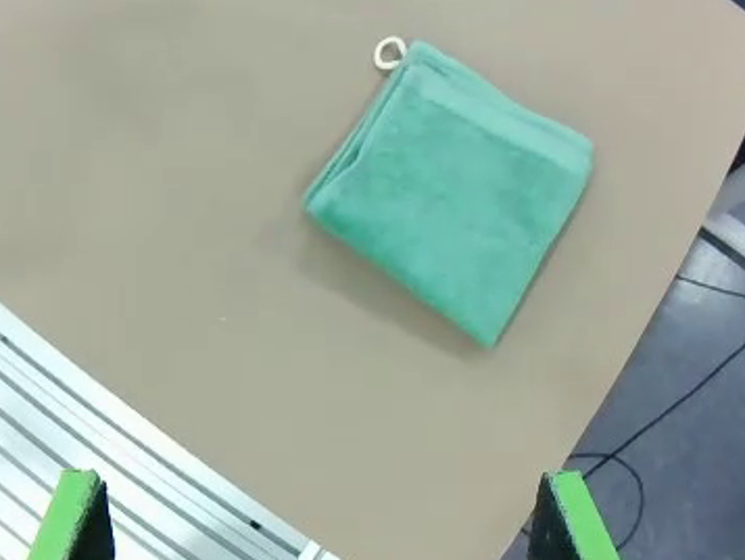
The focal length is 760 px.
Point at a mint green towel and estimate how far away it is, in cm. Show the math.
Location: (453, 187)
Endpoints: (364, 119), (545, 249)
Span in the image = √((545 - 364)² + (249 - 119)²) = 223 px
Physical span ≈ 16.9 cm
Distance = focal length × physical span / span in the image = 760 × 16.9 / 223 = 57.6 cm
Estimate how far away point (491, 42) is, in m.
0.605
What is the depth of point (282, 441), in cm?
54.4
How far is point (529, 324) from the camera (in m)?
0.558
